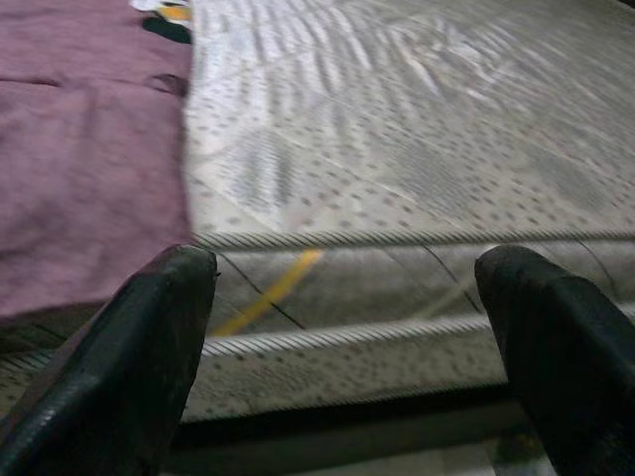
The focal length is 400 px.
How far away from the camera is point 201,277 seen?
0.092 m

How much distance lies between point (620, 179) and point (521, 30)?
0.503 meters

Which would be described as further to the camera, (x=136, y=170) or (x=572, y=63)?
(x=572, y=63)

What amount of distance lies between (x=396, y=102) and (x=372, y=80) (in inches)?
2.06

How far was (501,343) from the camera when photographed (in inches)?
3.68

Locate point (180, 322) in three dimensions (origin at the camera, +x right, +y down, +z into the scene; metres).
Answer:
(-0.026, 0.017, 0.078)

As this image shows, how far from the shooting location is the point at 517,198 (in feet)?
1.180

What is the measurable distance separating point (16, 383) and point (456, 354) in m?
0.330

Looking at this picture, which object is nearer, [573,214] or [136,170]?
[136,170]

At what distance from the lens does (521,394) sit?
83 mm

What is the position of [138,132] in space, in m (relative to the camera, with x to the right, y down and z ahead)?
(-0.119, -0.067, 0.270)

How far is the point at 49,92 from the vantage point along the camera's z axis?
286 millimetres

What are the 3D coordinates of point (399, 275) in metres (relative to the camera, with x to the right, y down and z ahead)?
(0.060, 0.030, 0.293)

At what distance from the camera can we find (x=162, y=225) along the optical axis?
237mm

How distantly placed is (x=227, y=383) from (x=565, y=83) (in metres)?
0.628

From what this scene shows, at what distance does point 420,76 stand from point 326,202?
30.3cm

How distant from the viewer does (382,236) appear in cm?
29.1

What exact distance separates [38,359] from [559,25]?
108.1 cm

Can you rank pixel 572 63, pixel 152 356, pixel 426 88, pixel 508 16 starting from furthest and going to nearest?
pixel 508 16 → pixel 572 63 → pixel 426 88 → pixel 152 356

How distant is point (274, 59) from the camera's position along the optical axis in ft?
1.577

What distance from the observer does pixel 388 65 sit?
527 millimetres

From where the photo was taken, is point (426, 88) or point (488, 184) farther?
point (426, 88)

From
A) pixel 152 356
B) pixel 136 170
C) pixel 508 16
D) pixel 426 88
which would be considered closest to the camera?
pixel 152 356
